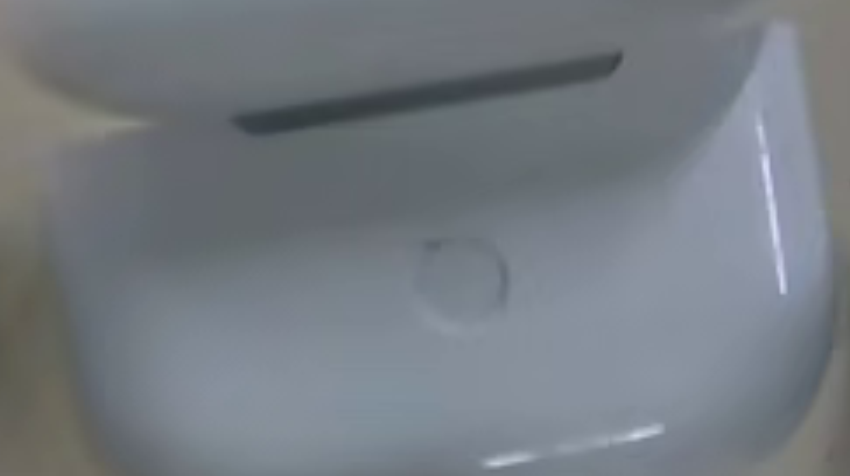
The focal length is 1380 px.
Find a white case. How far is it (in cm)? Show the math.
Pixel: (418, 117)
Endpoints: (51, 186), (800, 65)
Apparent size = √((800 - 51)² + (186 - 65)²) = 759 px
Physical size ≈ 5.1 cm
Depth = focal length · physical size / apparent size = 1380 · 5.1 / 759 = 9.3 cm
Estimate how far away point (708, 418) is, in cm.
8.7
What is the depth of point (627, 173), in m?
0.085
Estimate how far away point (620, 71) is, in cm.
8.5
